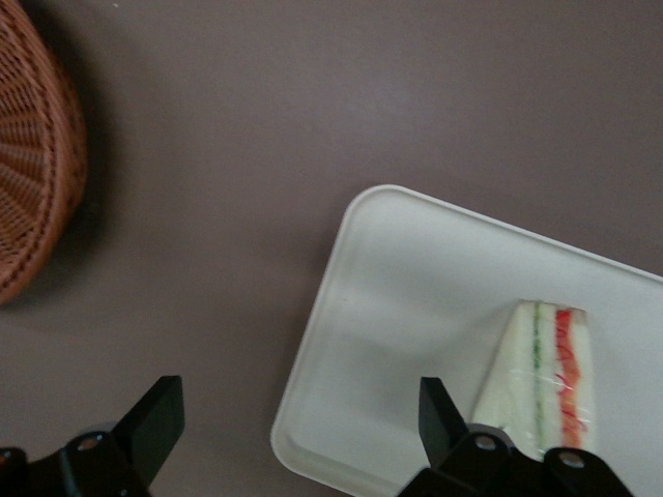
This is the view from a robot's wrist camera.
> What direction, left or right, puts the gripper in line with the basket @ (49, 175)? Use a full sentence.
Relative to the gripper, the basket is on the left.
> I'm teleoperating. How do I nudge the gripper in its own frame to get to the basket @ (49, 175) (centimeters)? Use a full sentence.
Using the gripper's own axes, the move from the fingertips to the basket @ (49, 175) is 18.7cm to the left, 8.7cm up and 13.3cm forward.
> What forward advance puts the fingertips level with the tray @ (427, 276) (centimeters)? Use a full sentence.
Along the gripper's pointing direction, the tray lies ahead of the fingertips by 15.2cm.
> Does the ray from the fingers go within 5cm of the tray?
nope
